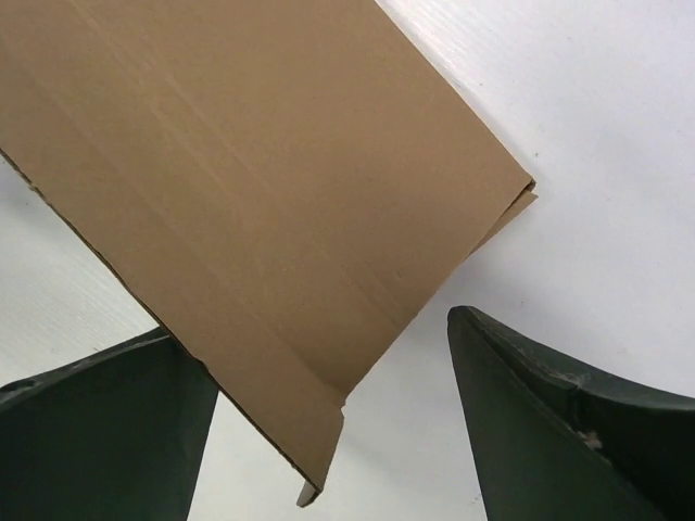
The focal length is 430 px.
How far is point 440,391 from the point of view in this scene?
0.785 feet

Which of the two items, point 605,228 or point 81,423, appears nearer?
point 81,423

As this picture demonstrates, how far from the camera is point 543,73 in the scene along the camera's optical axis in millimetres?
212

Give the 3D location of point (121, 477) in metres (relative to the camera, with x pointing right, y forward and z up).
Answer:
(-0.041, 0.078, -0.041)

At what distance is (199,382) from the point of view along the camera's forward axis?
0.119 meters

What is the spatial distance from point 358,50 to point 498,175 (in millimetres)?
84

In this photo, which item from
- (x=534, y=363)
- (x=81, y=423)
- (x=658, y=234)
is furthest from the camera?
(x=658, y=234)

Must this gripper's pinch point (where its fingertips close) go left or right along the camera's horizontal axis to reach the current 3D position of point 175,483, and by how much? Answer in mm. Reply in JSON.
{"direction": "left", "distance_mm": 39}

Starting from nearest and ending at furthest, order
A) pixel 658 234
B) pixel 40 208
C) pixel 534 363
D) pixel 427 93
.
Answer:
pixel 534 363, pixel 427 93, pixel 658 234, pixel 40 208

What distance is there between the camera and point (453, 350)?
0.145 metres

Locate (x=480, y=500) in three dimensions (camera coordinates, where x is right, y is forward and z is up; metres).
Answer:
(0.079, 0.247, -0.143)

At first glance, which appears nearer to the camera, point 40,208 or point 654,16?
point 654,16

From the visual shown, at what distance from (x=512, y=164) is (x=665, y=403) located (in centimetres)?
15.3

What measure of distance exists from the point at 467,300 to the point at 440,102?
0.340 ft

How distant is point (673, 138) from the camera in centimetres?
21.1

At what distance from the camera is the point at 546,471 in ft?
0.256

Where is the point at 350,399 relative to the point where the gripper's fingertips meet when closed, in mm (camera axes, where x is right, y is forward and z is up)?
(6, 95, -63)

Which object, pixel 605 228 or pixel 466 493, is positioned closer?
pixel 605 228

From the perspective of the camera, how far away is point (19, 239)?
246mm

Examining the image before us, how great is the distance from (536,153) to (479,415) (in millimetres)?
153

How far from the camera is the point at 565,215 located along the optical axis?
0.723 ft

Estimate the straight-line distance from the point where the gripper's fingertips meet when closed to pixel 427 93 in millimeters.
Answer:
107

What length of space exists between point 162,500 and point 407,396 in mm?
167

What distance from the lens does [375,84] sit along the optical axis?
18.4cm

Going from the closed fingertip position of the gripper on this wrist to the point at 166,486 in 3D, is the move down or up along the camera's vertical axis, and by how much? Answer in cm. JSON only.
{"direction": "down", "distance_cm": 3.4}

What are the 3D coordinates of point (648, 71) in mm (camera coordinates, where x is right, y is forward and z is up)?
(150, 208, 92)
